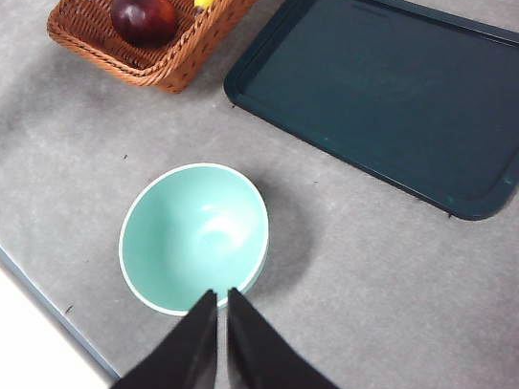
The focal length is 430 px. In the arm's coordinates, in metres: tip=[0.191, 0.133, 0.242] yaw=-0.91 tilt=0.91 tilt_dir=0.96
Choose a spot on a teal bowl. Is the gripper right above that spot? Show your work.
Teal bowl: at (194, 231)
Where the gripper would land: (327, 378)
Error right in the image ≈ -0.100 m
Error up in the image ≈ 0.121 m
Image right, in the arm's axes = (cos(yaw), sin(yaw)) = (cos(-0.91), sin(-0.91)) = (0.614, -0.790)
Image up, in the arm's axes = (-sin(yaw), cos(yaw)) = (0.790, 0.614)
Move = error right × image right + error up × image up = -0.100 × (0.614, -0.790) + 0.121 × (0.790, 0.614) = (0.034, 0.153) m
Target = tip + move = (0.191, 0.133) + (0.034, 0.153) = (0.225, 0.286) m
Distance to move = √(0.034² + 0.153²) = 0.157 m
Lined up (within 0.02 m)? 0.157 ≥ 0.02, so no
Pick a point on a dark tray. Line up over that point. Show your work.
Dark tray: at (402, 88)
Where the gripper would land: (327, 378)
Error right in the image ≈ 0.089 m
Error up in the image ≈ 0.227 m
Image right, in the arm's axes = (cos(yaw), sin(yaw)) = (cos(-0.91), sin(-0.91)) = (0.614, -0.790)
Image up, in the arm's axes = (-sin(yaw), cos(yaw)) = (0.790, 0.614)
Move = error right × image right + error up × image up = 0.089 × (0.614, -0.790) + 0.227 × (0.790, 0.614) = (0.234, 0.069) m
Target = tip + move = (0.191, 0.133) + (0.234, 0.069) = (0.425, 0.202) m
Distance to move = √(0.234² + 0.069²) = 0.244 m
Lined up already (within 0.02 m)? 0.244 ≥ 0.02, so no
